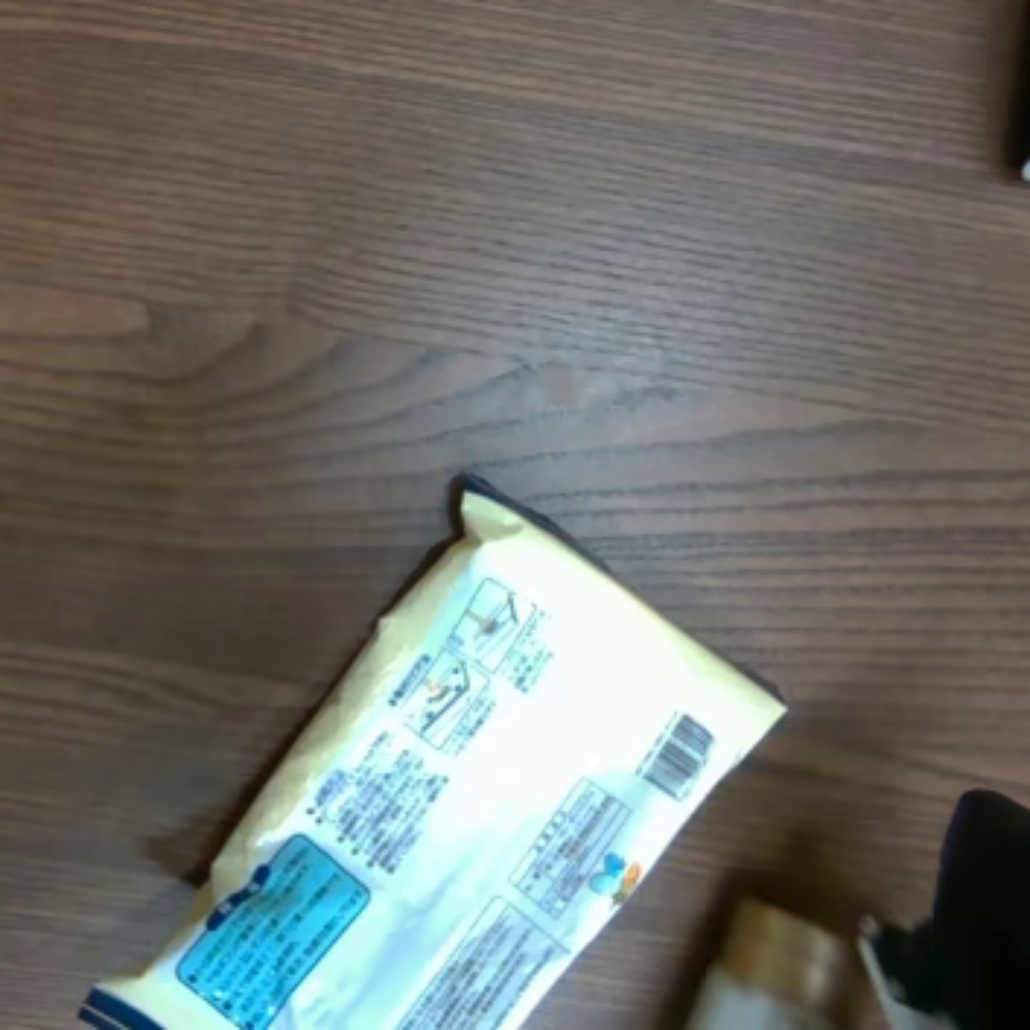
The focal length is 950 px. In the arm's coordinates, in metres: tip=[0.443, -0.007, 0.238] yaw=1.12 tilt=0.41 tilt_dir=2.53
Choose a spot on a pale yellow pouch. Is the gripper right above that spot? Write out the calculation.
Pale yellow pouch: pixel (532, 725)
Where the gripper would land: (376, 565)
Gap right in the picture ≈ 0.052 m
Gap up in the picture ≈ -0.050 m
Picture right, in the arm's axes = (cos(yaw), sin(yaw)) = (cos(1.12), sin(1.12)) = (0.436, 0.900)
Picture up, in the arm's axes = (-sin(yaw), cos(yaw)) = (-0.900, 0.436)
Move = gap right · picture right + gap up · picture up = 0.052 · (0.436, 0.900) + (-0.050) · (-0.900, 0.436) = (0.068, 0.025) m
Goal = tip + move = (0.443, -0.007) + (0.068, 0.025) = (0.511, 0.018) m
Length of the move = √(0.068² + 0.025²) = 0.072 m
Lined up (within 0.02 m)? 0.072 ≥ 0.02, so no
